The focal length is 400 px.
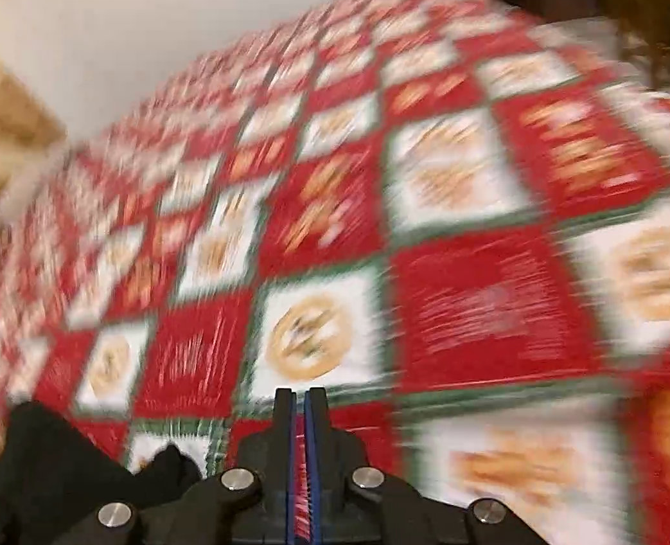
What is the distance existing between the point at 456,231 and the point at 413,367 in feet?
0.240

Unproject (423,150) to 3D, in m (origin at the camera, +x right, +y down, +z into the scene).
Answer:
(0.057, -0.077, 0.239)

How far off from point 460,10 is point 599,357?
464mm

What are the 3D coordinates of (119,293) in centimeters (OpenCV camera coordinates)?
(-18.0, 1.6, 29.6)

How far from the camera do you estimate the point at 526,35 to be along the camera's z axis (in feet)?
0.979

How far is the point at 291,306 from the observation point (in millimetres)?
201

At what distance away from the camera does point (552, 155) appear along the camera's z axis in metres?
0.190

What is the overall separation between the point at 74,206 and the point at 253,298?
56.0 cm

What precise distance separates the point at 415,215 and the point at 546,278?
80 millimetres

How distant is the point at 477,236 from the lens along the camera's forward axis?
0.179 meters

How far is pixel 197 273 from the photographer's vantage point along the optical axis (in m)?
0.259

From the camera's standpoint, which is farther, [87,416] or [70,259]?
[70,259]

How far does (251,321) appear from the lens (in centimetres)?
20.6

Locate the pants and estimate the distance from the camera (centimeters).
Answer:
[57,472], 16.5 centimeters

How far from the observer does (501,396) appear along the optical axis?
128 mm

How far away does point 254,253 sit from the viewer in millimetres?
245

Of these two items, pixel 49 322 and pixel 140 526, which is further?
pixel 49 322

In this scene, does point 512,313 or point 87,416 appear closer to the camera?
point 512,313
